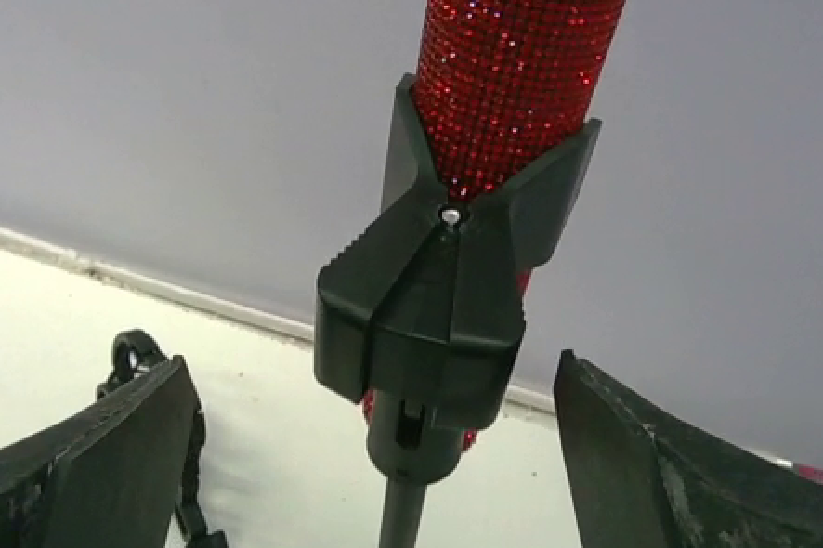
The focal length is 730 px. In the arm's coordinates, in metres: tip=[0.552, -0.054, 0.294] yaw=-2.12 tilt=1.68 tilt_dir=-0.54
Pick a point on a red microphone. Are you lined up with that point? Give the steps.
Red microphone: at (543, 0)
Going straight down, the gripper lands at: (373, 378)
Gap right in the picture ≈ 0.025 m
Gap up in the picture ≈ 0.030 m
Picture right, in the arm's axes = (cos(yaw), sin(yaw)) = (cos(-2.12), sin(-2.12)) = (-0.522, -0.853)
Picture up, in the arm's axes = (-sin(yaw), cos(yaw)) = (0.853, -0.522)
Move = gap right × picture right + gap up × picture up = 0.025 × (-0.522, -0.853) + 0.030 × (0.853, -0.522) = (0.013, -0.037) m
New position = tip + move = (0.552, -0.054) + (0.013, -0.037) = (0.565, -0.091) m
Distance to move = √(0.013² + (-0.037)²) = 0.039 m
Lined up (within 0.02 m)? 0.039 ≥ 0.02, so no
